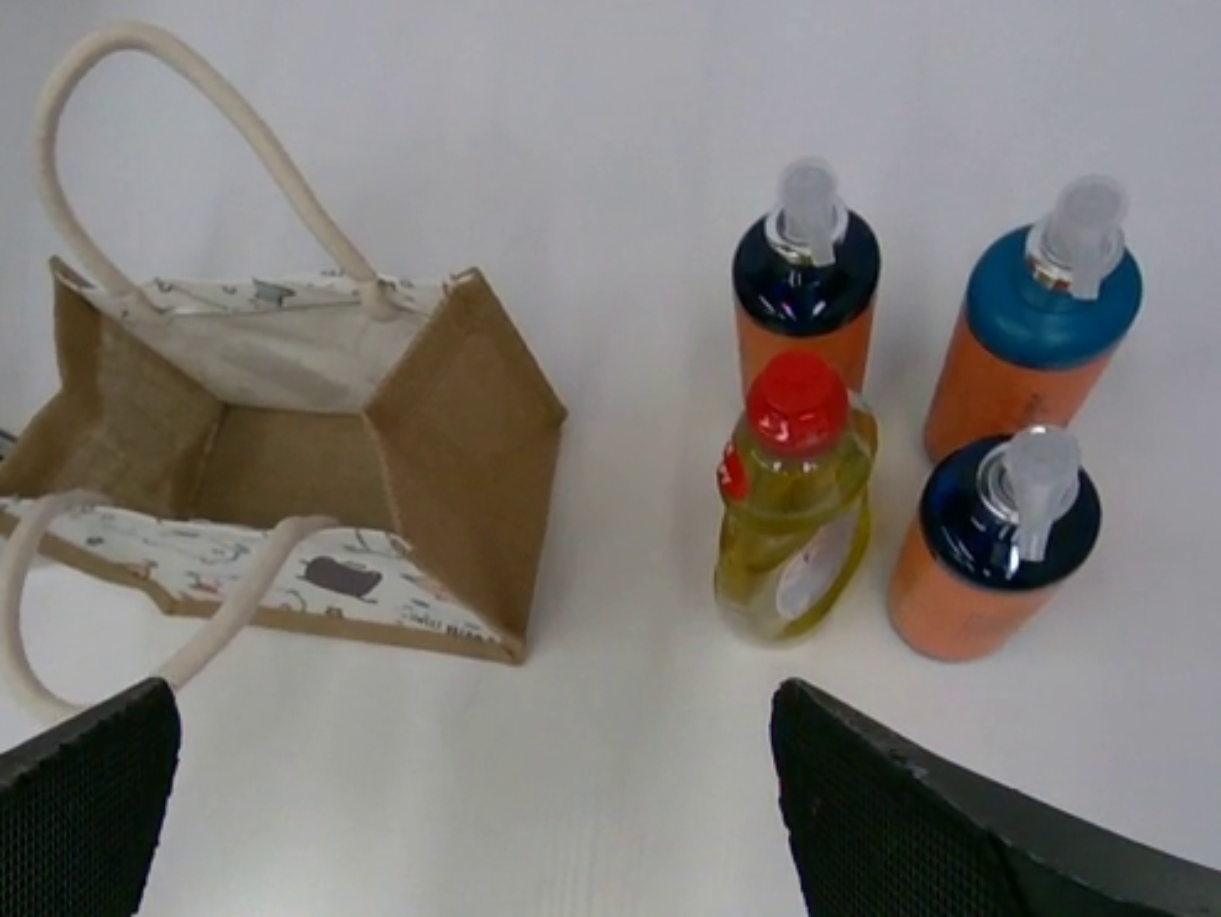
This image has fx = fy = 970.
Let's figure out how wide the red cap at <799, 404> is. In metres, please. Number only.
0.03

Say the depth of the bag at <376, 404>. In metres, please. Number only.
0.38

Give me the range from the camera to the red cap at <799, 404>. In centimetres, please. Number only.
28

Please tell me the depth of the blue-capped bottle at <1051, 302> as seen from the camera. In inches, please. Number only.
13

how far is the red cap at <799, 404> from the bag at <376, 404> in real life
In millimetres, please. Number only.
168

